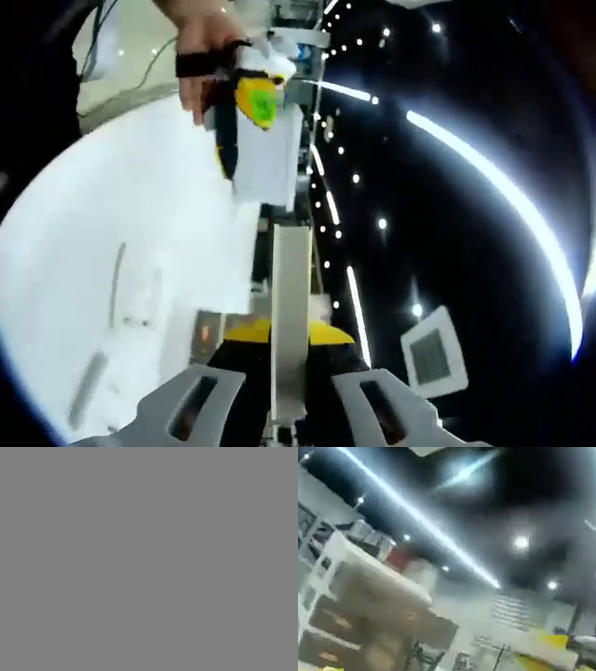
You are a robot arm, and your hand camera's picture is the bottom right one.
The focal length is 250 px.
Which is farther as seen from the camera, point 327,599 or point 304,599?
point 304,599

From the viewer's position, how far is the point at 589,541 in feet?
3.104

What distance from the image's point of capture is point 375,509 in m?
5.152

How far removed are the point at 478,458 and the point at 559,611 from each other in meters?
3.746

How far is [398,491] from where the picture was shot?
12.970ft

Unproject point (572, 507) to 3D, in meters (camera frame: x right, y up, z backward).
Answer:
(1.478, 0.612, -2.565)

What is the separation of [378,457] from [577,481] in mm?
2768

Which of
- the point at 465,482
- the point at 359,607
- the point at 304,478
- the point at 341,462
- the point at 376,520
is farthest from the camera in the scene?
the point at 376,520

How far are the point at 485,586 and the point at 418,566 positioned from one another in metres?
1.730

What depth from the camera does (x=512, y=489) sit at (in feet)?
9.207

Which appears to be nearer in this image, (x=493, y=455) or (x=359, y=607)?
(x=359, y=607)

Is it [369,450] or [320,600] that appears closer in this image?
[320,600]

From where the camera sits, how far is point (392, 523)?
5.458m

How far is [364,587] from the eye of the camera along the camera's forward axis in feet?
1.410

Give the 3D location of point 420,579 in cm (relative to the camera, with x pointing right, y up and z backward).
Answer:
(-64.7, -50.2, -601.3)

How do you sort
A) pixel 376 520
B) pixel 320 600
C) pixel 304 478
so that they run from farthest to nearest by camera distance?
pixel 376 520 > pixel 304 478 > pixel 320 600

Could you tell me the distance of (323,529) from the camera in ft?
15.589

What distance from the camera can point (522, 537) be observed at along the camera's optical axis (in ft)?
11.507

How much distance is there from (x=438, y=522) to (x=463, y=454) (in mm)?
1870

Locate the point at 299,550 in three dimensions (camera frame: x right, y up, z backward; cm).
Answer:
(-303.4, 17.6, -434.8)

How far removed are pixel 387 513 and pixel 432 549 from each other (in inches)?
54.18

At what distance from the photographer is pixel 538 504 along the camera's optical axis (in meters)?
2.824

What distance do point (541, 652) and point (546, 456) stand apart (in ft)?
7.866
